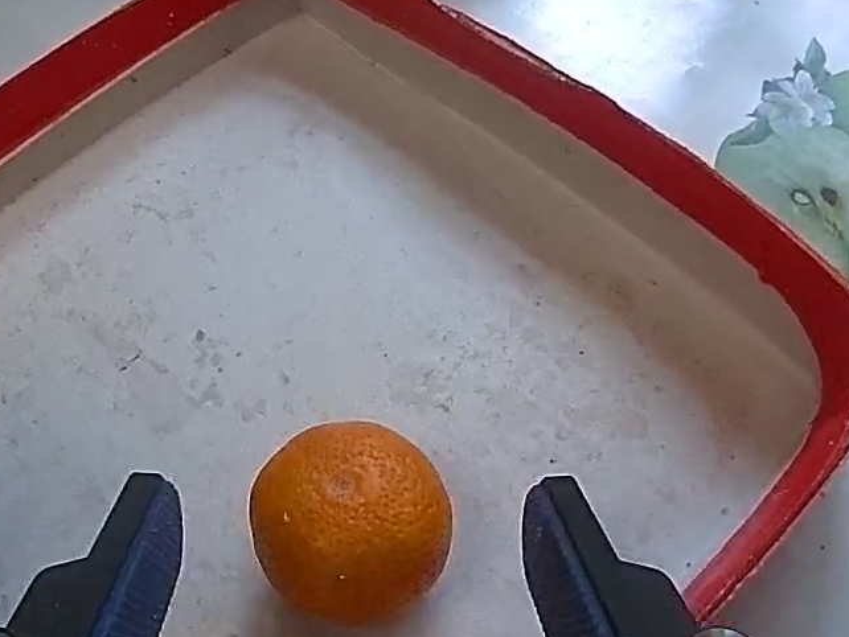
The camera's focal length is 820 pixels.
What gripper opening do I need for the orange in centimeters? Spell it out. Three centimetres.
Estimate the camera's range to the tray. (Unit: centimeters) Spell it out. Twenty centimetres.
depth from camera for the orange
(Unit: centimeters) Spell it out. Thirteen centimetres.
